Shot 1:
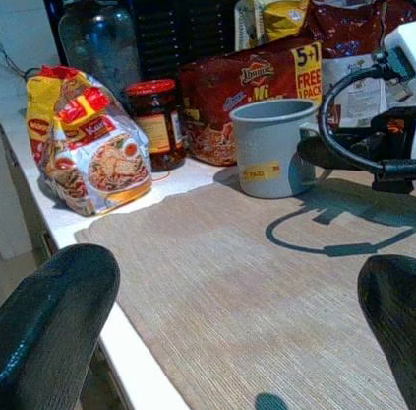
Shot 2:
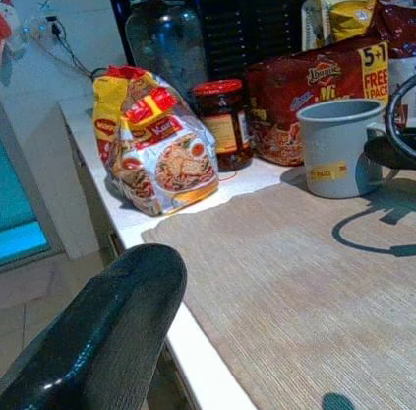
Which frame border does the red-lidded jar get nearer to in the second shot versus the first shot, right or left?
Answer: right
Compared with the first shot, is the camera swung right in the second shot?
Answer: no
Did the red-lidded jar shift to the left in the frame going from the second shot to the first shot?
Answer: yes
